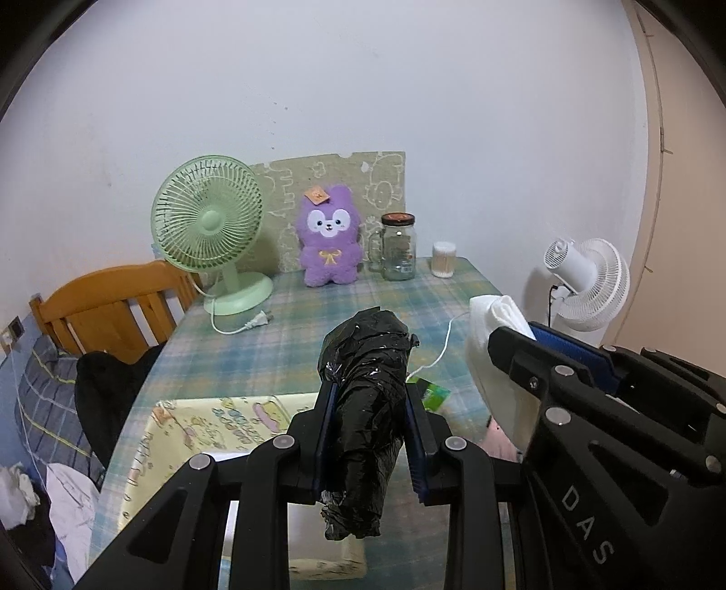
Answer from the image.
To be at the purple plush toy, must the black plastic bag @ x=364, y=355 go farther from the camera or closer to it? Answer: Farther.
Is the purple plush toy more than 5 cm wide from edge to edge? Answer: Yes.
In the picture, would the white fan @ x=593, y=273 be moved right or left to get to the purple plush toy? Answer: Left.
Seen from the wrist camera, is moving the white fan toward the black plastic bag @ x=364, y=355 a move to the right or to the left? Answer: Left.
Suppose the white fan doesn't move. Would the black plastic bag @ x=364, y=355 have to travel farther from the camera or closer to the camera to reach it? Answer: Farther.
